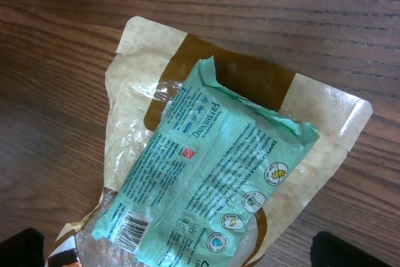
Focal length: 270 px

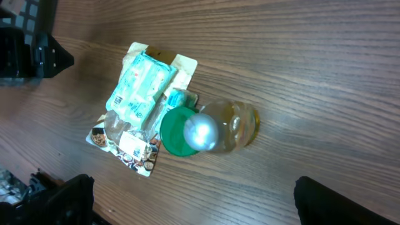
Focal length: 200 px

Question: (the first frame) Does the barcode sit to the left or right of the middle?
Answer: Left.

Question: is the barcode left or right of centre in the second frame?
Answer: Left.

